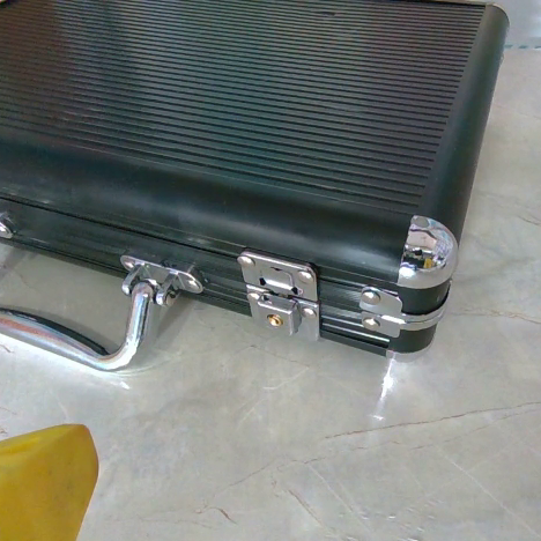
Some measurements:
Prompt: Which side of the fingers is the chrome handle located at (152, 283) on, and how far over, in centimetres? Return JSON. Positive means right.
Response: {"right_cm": -6.4}

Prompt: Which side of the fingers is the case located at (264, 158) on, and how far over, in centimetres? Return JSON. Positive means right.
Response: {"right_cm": -1.9}

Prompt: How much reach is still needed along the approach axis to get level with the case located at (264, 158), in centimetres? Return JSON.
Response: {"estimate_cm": 8.8}

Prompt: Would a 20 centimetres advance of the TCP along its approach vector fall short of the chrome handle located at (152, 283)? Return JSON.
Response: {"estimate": false}

